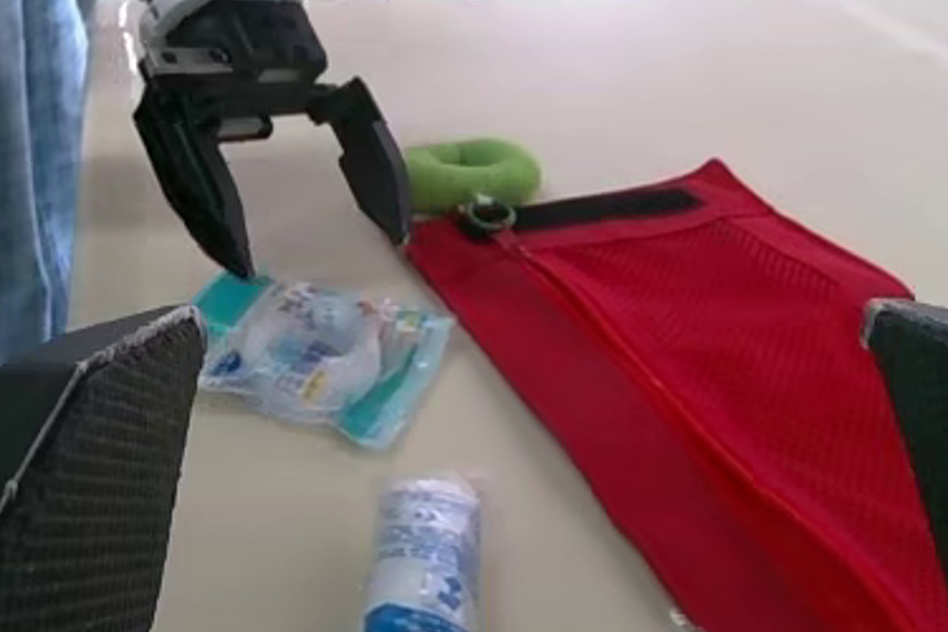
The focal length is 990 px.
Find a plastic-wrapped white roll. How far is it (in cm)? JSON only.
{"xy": [420, 615], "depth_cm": 24.0}
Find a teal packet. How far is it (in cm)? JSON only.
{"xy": [314, 355], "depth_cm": 36.6}
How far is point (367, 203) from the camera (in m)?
0.416
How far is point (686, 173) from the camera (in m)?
0.521
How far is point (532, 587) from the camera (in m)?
0.284
